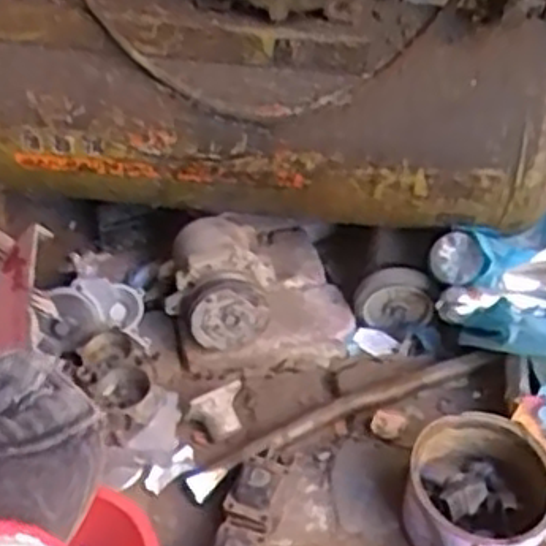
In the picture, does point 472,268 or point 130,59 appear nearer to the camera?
point 130,59

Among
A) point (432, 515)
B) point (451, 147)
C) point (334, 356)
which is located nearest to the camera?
point (432, 515)

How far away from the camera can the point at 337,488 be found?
1.061 meters

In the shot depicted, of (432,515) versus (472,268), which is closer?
(432,515)

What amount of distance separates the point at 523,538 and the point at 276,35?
22.74 inches

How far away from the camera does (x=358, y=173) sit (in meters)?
1.059

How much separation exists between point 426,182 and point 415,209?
0.196 ft

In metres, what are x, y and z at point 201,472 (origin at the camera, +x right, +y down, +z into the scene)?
(-0.079, 0.220, 1.036)

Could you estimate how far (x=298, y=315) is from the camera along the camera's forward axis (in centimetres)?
120.3

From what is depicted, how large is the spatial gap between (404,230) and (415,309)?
0.358ft

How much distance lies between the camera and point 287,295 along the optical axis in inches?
48.36

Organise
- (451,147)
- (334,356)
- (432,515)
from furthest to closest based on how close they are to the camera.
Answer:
(334,356), (451,147), (432,515)

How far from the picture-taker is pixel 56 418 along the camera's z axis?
32.3 centimetres

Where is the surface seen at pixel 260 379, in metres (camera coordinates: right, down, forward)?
(-0.016, 0.131, 1.153)

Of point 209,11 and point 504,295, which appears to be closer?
point 209,11

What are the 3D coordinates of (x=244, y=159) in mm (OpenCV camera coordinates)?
(-33, -132, 1044)

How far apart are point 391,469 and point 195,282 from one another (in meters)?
0.319

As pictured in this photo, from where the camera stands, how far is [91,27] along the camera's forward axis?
98.1cm

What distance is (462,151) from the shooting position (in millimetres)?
1054

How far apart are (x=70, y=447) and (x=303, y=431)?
2.568 ft

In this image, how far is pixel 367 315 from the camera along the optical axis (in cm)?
122.8

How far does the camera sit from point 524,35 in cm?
102.0

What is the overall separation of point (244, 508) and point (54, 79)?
0.514 m
